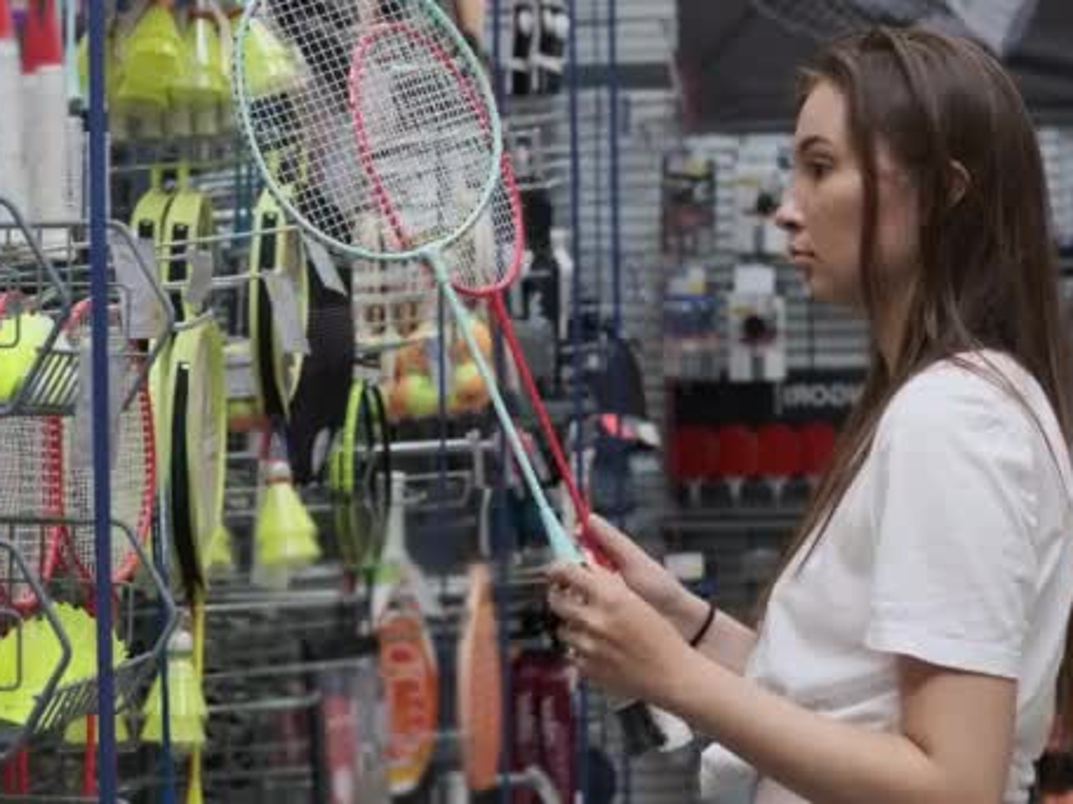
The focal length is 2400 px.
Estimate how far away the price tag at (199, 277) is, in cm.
314.5
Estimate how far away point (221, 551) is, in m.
3.899
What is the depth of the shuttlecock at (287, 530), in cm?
365.6
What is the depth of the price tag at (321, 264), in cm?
352.1
